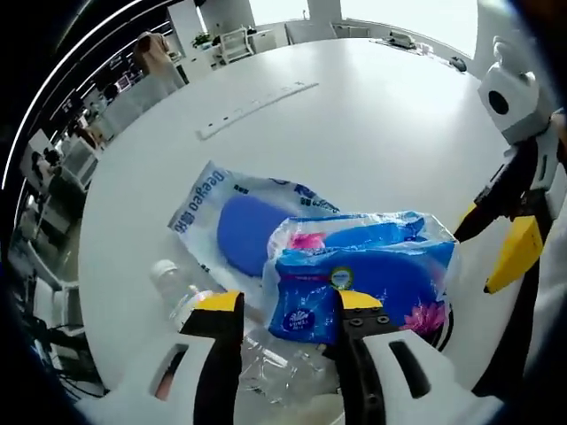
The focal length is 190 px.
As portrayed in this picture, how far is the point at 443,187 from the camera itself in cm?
18.4

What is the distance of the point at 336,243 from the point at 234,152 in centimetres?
20.5

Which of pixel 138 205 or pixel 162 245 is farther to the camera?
pixel 138 205

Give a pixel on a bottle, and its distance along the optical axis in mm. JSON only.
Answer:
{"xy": [177, 292], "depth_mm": 126}

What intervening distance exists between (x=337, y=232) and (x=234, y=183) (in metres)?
0.133

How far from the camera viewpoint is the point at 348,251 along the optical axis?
11.6 centimetres

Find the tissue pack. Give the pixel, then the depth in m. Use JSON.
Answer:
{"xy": [359, 280], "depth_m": 0.117}

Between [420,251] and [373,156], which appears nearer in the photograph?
[420,251]

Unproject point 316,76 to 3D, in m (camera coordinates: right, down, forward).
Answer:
(0.073, -0.350, 0.394)

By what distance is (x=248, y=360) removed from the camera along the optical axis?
0.089 meters

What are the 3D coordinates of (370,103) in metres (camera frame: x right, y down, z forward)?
(0.161, -0.211, 0.298)

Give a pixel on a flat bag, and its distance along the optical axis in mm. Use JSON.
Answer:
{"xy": [239, 221], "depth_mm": 190}

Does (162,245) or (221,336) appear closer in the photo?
(221,336)

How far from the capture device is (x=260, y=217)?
191mm

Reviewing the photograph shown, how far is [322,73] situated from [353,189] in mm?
401

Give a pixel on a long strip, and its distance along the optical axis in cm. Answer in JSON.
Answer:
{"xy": [257, 108], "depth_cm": 33.0}

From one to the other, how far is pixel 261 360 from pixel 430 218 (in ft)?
0.587

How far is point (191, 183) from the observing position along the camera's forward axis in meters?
0.247

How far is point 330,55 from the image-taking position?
20.76 inches

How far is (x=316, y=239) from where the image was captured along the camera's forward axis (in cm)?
14.7

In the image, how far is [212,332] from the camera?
0.210 feet
